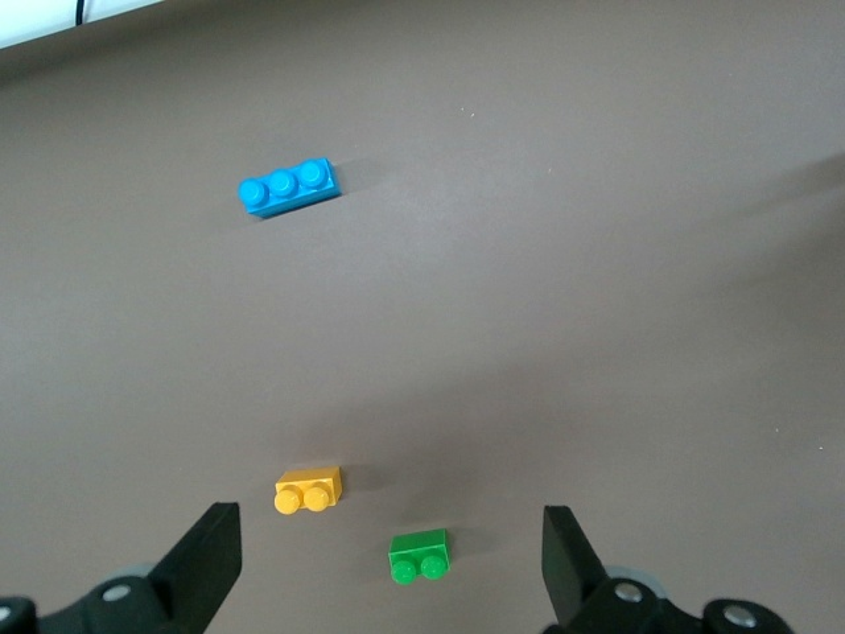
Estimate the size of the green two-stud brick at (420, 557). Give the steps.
Physical size ≈ 6.3 cm
Opposite edges: (389, 562), (448, 553)
Apparent size = √((448 − 389)² + (562 − 553)²) = 60 px
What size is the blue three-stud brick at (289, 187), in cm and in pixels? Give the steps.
Physical size ≈ 9.6 cm
Opposite edges: (244, 202), (334, 173)
Apparent size = √((334 − 244)² + (202 − 173)²) = 95 px
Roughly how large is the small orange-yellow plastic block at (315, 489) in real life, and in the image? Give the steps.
Physical size ≈ 6.7 cm
Opposite edges: (276, 494), (341, 487)
Apparent size = √((341 − 276)² + (494 − 487)²) = 65 px
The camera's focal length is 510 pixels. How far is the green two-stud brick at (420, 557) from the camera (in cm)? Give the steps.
Distance from the camera = focal length × physical size / apparent size = 510 × 6.3 / 60 = 53.5 cm
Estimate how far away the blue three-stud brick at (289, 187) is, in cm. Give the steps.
Distance from the camera = focal length × physical size / apparent size = 510 × 9.6 / 95 = 51.5 cm
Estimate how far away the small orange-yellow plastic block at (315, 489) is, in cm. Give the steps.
Distance from the camera = focal length × physical size / apparent size = 510 × 6.7 / 65 = 52.6 cm
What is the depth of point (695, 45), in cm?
53.5
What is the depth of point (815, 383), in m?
0.560
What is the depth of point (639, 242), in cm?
55.4
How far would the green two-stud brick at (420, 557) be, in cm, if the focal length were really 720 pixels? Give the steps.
Distance from the camera = focal length × physical size / apparent size = 720 × 6.3 / 60 = 75.6 cm
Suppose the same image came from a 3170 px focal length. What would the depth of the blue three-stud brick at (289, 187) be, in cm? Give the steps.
Distance from the camera = focal length × physical size / apparent size = 3170 × 9.6 / 95 = 320.3 cm
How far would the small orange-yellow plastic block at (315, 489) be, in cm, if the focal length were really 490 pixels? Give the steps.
Distance from the camera = focal length × physical size / apparent size = 490 × 6.7 / 65 = 50.5 cm
